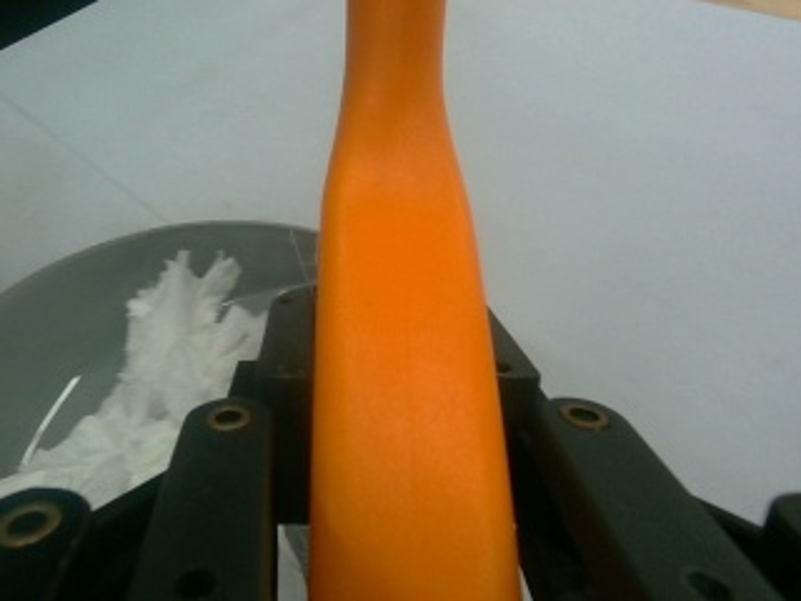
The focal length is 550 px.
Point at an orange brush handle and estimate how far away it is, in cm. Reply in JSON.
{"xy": [411, 514], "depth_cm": 6.5}
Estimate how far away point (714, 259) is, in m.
0.201
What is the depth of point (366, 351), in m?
0.074
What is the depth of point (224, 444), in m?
0.068
